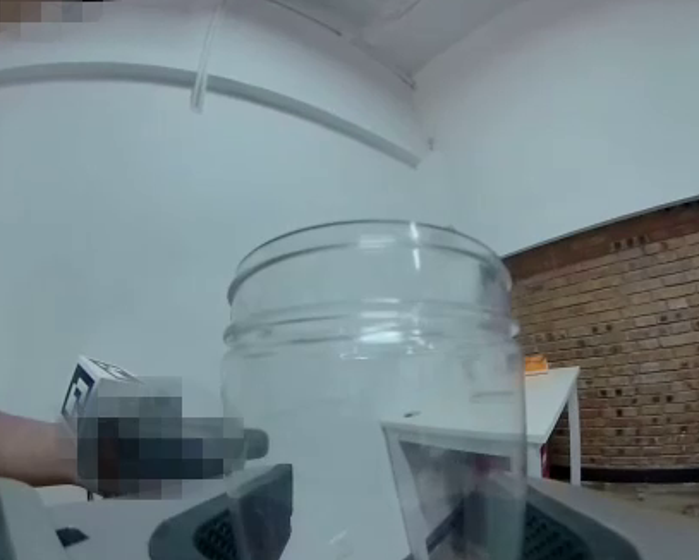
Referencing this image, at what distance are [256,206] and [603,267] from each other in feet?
5.185

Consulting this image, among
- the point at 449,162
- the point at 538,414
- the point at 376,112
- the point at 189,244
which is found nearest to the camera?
the point at 538,414

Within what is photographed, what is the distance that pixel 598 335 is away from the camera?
0.944 meters

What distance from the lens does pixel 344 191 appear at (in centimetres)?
116.1

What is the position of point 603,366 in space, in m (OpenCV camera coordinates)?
(1.288, 0.384, 0.896)

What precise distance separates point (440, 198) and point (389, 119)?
0.562 m

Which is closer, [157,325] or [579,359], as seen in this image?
[157,325]

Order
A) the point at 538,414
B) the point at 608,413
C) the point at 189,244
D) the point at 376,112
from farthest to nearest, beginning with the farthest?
the point at 376,112, the point at 608,413, the point at 189,244, the point at 538,414

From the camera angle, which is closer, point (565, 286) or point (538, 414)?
point (538, 414)

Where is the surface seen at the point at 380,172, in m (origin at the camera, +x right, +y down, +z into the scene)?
(0.152, -0.571, 1.361)

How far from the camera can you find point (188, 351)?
638mm

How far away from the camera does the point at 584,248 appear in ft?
3.428

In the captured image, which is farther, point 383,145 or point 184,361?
point 383,145

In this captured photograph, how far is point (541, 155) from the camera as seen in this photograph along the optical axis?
3.738 feet

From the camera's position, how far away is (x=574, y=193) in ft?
3.298

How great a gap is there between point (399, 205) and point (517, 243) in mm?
671

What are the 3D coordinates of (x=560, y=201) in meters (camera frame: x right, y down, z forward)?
(1.032, -0.446, 1.062)

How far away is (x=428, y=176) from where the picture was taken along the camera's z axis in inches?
60.40

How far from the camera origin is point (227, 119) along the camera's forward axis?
3.014ft

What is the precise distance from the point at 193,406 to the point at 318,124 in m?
1.246

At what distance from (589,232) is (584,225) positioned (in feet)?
0.426

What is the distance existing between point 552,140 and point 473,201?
22.25 inches

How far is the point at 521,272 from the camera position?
1.328m
